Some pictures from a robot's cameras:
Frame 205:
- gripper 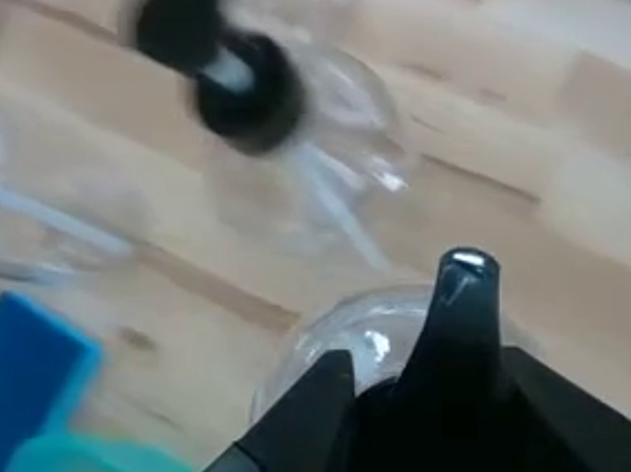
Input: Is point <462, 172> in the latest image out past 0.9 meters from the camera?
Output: No.
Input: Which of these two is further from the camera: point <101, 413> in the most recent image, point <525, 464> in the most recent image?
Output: Point <101, 413> in the most recent image is more distant.
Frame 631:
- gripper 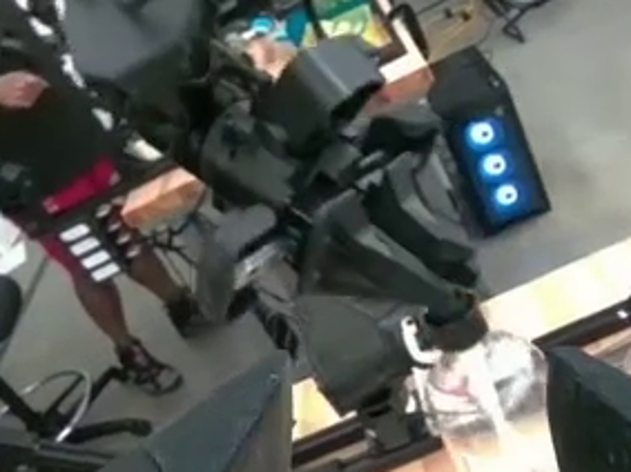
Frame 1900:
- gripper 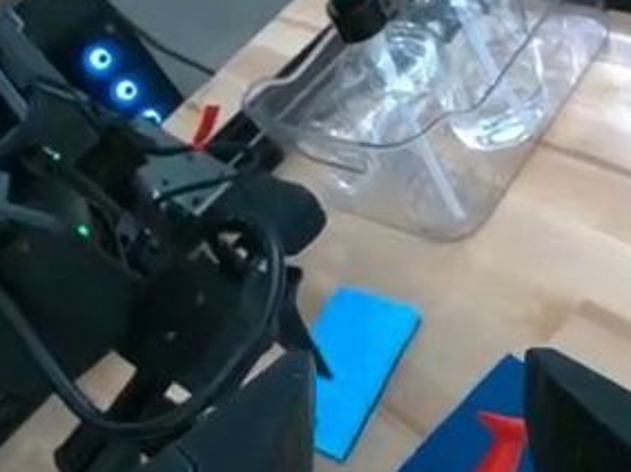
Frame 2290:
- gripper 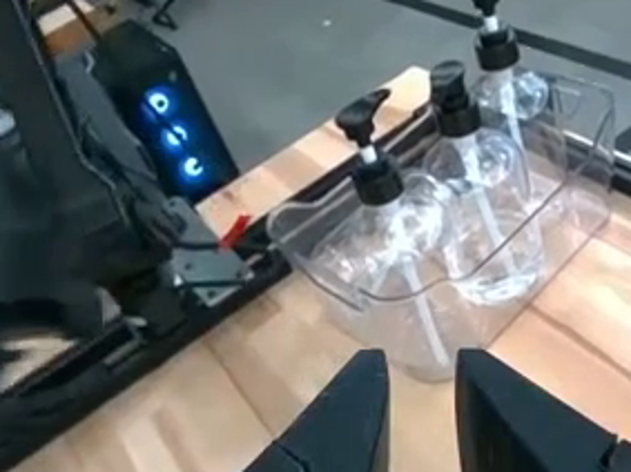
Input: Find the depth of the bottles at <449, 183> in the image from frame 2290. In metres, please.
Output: 0.486 meters.
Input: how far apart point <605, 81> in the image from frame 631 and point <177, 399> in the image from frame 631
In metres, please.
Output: My estimate is 2.085 meters.
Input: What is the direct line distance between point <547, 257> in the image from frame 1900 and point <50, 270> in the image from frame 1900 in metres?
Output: About 0.303 meters apart.
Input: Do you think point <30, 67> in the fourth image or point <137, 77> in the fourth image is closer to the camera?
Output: Point <30, 67> in the fourth image is the nearer one.
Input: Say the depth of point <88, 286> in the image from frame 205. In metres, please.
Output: It's about 0.387 meters away.
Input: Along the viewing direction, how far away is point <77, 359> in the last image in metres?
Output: Roughly 0.656 meters from the viewpoint.
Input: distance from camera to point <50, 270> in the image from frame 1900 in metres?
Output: 0.250 meters from the camera.
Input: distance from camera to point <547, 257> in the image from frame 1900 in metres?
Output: The depth is 0.443 meters.
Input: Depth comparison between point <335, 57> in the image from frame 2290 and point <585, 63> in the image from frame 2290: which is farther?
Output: Point <335, 57> in the image from frame 2290 sits farther back.
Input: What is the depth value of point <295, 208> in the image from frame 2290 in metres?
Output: Its depth is about 0.579 meters.
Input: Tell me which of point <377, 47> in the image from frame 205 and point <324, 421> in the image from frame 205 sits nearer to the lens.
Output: That's point <324, 421> in the image from frame 205.
